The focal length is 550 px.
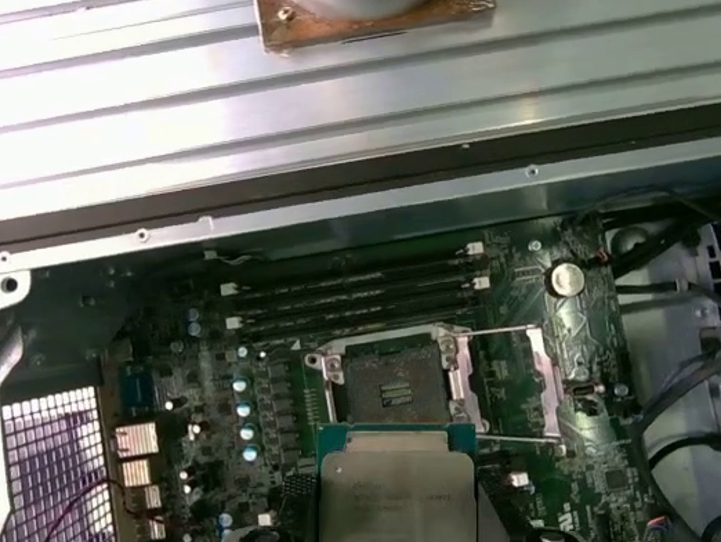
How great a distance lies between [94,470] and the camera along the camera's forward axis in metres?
0.284

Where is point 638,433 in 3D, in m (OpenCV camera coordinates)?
(0.158, 0.092, 0.306)

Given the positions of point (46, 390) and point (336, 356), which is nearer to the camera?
point (46, 390)

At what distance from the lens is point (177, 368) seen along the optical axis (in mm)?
335

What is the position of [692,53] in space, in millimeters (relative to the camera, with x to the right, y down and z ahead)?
(223, -146, 365)

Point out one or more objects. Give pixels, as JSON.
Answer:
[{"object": "cpu cover", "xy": [543, 380]}]

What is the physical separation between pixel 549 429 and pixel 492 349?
0.065m

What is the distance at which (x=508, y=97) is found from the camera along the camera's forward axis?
1.205 feet

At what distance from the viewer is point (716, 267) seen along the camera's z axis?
332 millimetres

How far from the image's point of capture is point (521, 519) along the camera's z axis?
0.400 ft

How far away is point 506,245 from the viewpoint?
33.7cm

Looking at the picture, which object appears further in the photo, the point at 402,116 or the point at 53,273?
the point at 402,116

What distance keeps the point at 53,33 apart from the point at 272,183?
0.294 m

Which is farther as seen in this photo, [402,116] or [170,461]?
[402,116]

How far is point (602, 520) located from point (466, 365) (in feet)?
0.411

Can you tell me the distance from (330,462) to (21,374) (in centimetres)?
15.4

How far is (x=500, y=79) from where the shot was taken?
36.9 cm

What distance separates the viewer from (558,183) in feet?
0.640
